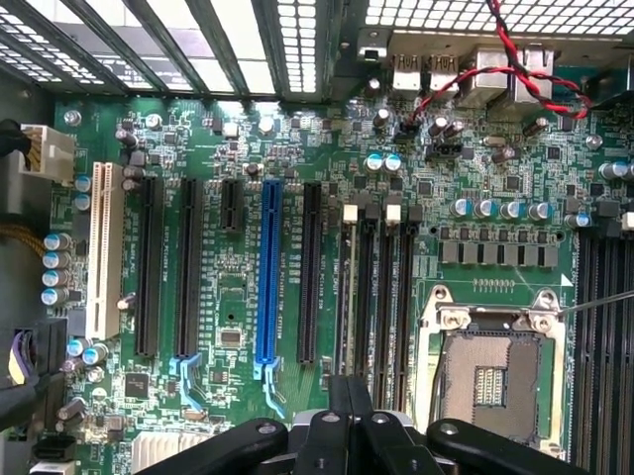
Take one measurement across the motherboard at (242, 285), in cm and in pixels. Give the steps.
Actual size: about 26.9 cm
Edge pixels: (52, 286), (574, 284)
Size in the image = sqrt((574 - 52)^2 + (286 - 284)^2) = 522 px
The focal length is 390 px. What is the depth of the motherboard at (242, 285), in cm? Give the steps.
Depth = focal length * actual size / size in the image = 390 * 26.9 / 522 = 20.1 cm
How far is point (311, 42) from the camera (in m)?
0.141
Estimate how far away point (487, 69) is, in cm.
14.7
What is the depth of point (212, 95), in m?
0.198
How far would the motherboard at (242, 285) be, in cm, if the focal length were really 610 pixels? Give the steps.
Depth = focal length * actual size / size in the image = 610 * 26.9 / 522 = 31.4 cm
